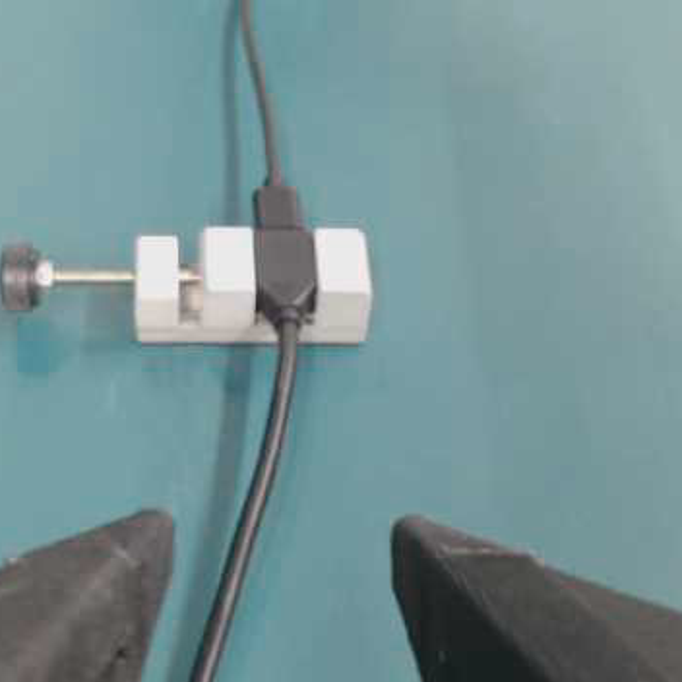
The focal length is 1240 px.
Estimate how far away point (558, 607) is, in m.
0.104
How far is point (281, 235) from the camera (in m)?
0.330
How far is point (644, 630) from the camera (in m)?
0.095
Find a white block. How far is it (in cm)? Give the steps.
Position in the image: (229, 266)
Endpoints: (227, 227), (227, 330)
Size in pixels = 330 - 227 = 103 px
Physical size: about 2.8 cm
Distance = focal length * physical size / size in pixels = 1240 * 2.8 / 103 = 33.7 cm
